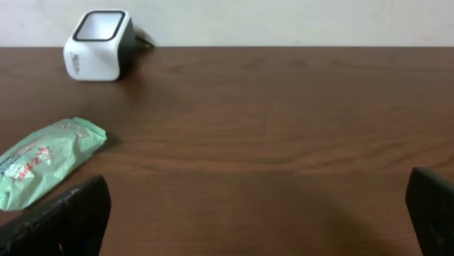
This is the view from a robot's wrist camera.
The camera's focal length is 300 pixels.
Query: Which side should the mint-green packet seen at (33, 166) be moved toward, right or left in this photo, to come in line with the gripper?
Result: right
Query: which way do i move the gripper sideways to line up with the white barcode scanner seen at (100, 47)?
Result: left
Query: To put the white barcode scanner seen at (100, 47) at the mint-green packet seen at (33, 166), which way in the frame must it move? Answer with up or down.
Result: down
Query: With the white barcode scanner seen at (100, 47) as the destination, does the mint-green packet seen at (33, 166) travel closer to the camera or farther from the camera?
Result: farther
